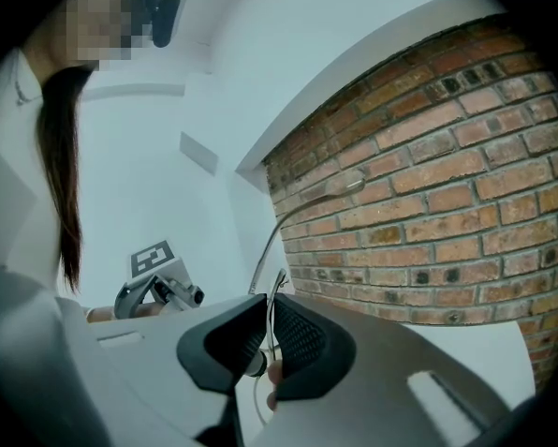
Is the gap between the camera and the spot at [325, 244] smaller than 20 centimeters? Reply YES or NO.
NO
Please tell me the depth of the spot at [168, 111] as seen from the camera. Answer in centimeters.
51.4
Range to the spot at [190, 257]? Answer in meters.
0.495
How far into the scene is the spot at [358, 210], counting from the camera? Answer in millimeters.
379
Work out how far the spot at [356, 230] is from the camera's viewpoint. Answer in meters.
0.390
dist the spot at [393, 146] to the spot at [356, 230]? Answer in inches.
9.8
